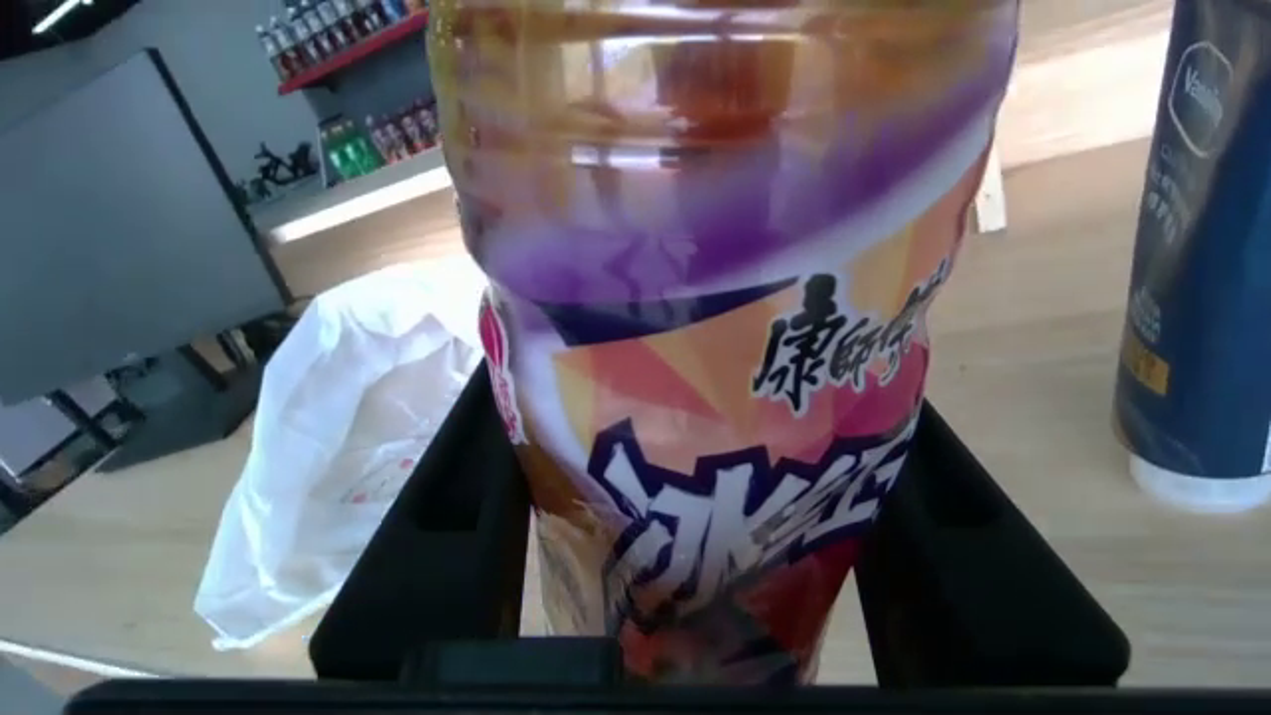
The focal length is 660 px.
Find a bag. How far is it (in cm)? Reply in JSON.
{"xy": [378, 356], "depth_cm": 63.4}
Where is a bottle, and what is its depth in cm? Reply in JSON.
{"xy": [711, 227], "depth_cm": 5.9}
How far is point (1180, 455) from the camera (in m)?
0.245
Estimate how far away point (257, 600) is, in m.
0.437
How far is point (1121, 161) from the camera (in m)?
0.484
